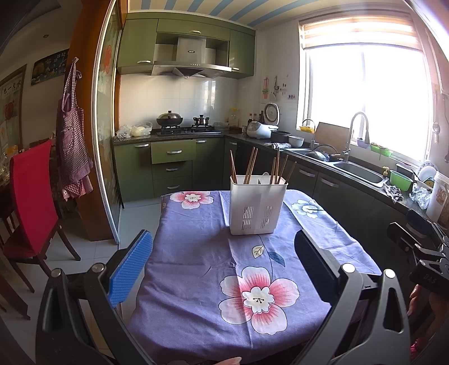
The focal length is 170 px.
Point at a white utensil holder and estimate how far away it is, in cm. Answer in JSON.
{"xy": [254, 204], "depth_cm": 42.7}
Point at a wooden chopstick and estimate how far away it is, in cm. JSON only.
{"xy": [248, 170], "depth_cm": 44.9}
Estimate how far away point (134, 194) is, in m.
1.79
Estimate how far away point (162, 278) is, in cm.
31.2
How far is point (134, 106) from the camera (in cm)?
186.2
